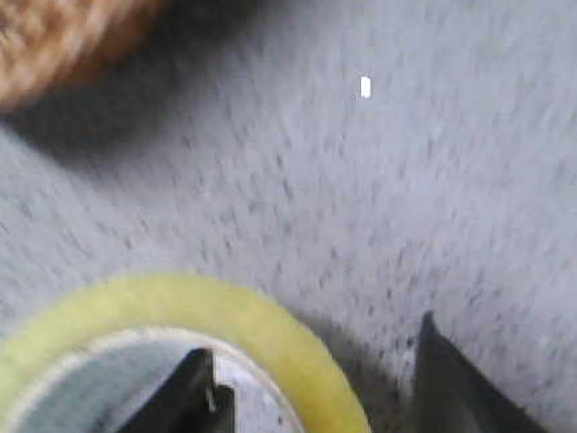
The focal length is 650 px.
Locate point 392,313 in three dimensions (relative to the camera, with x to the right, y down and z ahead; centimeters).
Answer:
(3.4, 3.1, 21.2)

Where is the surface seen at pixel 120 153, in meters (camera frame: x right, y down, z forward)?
(-0.060, -0.023, 0.238)

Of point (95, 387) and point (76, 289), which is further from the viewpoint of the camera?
point (76, 289)

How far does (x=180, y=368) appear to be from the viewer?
0.10 meters

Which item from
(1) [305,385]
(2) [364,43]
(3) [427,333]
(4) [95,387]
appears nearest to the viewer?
(1) [305,385]

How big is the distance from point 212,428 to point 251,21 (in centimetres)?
18.3

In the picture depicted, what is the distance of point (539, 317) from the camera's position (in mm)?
207

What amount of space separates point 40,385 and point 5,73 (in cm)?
8.0

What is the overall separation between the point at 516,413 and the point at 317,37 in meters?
0.19

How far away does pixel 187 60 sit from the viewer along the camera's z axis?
0.25m

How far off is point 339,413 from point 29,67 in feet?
0.39

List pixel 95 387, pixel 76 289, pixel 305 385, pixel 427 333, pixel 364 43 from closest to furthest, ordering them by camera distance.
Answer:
pixel 305 385, pixel 95 387, pixel 427 333, pixel 76 289, pixel 364 43

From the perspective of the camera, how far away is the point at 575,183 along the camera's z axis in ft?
0.72

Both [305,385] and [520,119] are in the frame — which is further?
[520,119]

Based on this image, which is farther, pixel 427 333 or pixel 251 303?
pixel 427 333

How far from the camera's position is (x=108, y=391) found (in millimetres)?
187

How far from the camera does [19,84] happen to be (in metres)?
0.17

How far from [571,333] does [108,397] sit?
141 millimetres

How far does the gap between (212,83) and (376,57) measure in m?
0.06

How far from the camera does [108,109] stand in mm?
244

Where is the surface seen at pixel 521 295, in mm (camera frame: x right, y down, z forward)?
(75, 25, 210)

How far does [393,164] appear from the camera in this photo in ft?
0.75

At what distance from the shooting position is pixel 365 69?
0.790ft
